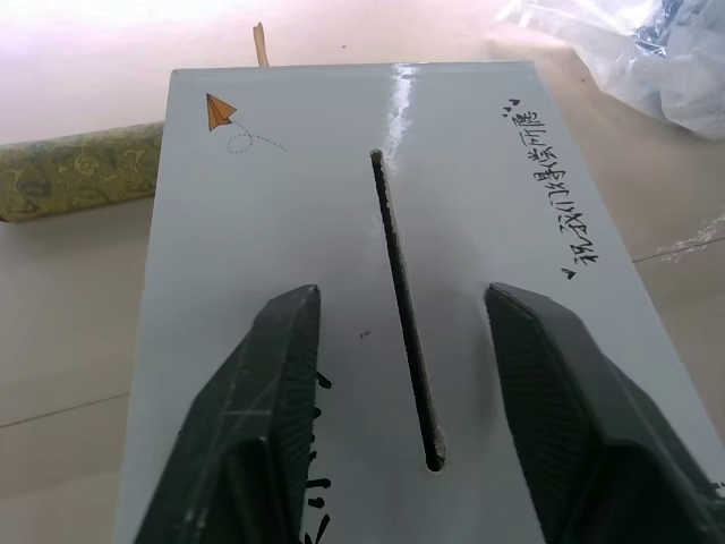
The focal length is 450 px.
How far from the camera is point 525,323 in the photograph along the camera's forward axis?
0.294 feet

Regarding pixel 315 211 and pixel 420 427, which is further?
pixel 315 211

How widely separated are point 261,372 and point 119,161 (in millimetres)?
238

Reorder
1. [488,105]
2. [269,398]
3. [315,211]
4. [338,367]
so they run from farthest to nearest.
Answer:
[488,105] > [315,211] > [338,367] > [269,398]

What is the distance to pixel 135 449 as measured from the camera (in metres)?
0.088

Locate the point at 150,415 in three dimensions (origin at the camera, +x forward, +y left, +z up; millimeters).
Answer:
(91, 44, -30)

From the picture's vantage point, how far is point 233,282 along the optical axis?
114 millimetres

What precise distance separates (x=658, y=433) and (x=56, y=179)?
304 millimetres

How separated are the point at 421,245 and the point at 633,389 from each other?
2.45 inches

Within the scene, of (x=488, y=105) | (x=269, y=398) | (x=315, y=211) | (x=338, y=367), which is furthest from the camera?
(x=488, y=105)

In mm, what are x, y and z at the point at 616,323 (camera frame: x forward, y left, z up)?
(110, -62, -13)

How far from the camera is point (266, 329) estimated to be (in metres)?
0.090

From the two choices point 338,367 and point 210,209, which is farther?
point 210,209

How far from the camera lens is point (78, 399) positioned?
0.222 metres

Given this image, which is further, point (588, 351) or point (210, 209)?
point (210, 209)

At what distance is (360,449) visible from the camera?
9.2cm

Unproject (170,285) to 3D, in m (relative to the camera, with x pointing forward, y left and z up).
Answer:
(0.107, 0.047, -0.004)

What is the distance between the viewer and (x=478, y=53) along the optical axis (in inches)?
15.35

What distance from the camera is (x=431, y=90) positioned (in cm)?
14.7

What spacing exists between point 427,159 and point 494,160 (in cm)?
2.1

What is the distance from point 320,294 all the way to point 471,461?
5.1 centimetres

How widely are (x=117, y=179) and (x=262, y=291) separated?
0.666 feet

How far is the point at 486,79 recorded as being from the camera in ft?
0.499
